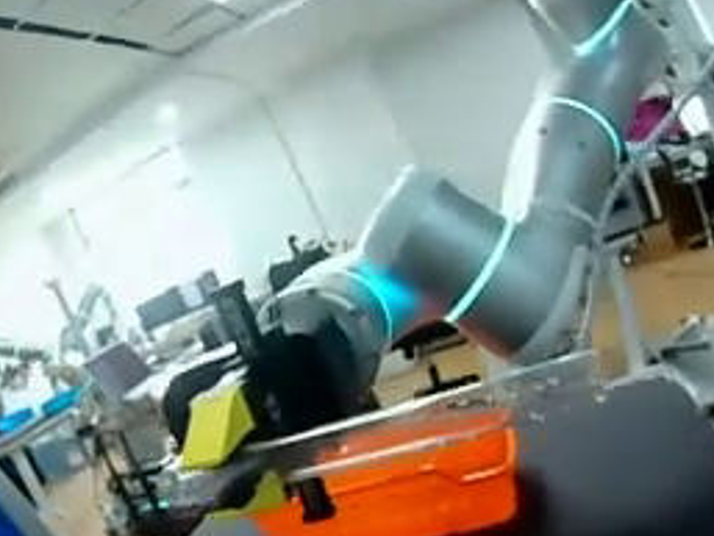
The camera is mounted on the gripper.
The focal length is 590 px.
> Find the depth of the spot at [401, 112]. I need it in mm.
It's 5179 mm away.
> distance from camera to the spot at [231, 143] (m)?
Roughly 5.492 m.
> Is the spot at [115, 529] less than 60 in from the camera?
no
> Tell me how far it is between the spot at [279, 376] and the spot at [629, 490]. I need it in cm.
Somewhere around 40.3 cm.
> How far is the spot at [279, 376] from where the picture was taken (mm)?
Roughly 315 mm.
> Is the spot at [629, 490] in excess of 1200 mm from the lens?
no
